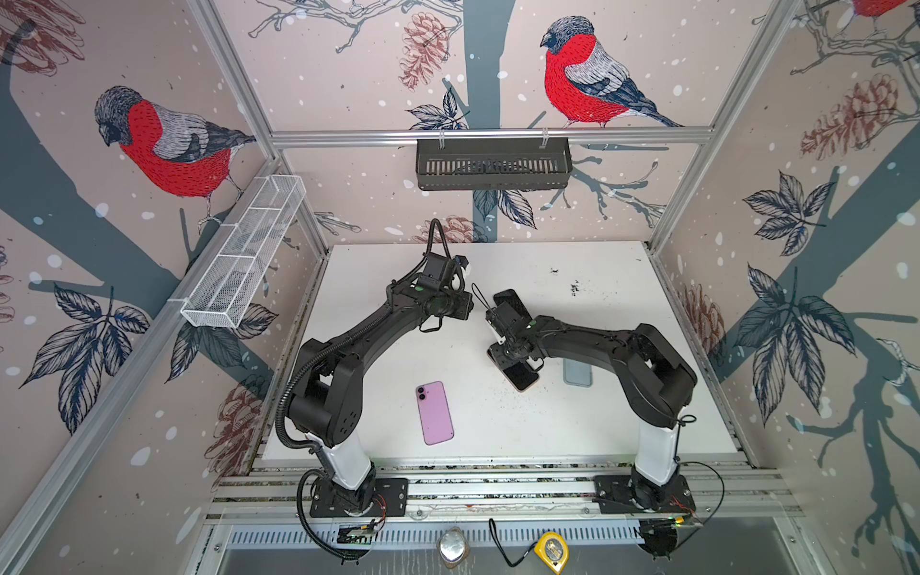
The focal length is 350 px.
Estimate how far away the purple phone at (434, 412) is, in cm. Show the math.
Real size ≈ 15.2 cm
Edge pixels: (427, 381), (440, 443)
Size in the image = sqrt((440 - 427)^2 + (443 - 381)^2) = 63 px
Distance from the camera = focal length * real size / size in the image = 350 * 15.2 / 63 = 84.4 cm
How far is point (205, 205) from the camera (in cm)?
76.3
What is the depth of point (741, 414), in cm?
88.5
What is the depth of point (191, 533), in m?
0.704
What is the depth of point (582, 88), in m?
0.883
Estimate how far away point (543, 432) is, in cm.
84.6
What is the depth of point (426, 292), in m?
0.662
